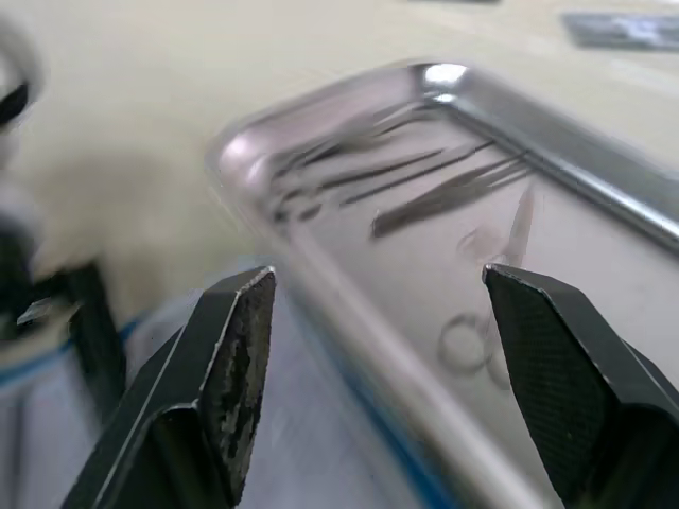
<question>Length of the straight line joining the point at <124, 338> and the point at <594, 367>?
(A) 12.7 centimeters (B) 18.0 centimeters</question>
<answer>(B)</answer>
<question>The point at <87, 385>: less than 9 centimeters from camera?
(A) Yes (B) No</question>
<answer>(B)</answer>
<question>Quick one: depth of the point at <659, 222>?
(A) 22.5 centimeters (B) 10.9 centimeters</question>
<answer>(A)</answer>
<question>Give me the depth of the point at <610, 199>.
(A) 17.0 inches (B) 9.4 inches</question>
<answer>(B)</answer>
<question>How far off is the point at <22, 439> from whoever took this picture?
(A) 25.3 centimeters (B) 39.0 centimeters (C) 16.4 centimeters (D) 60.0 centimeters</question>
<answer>(C)</answer>
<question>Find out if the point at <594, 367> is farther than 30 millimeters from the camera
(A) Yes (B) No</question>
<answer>(A)</answer>
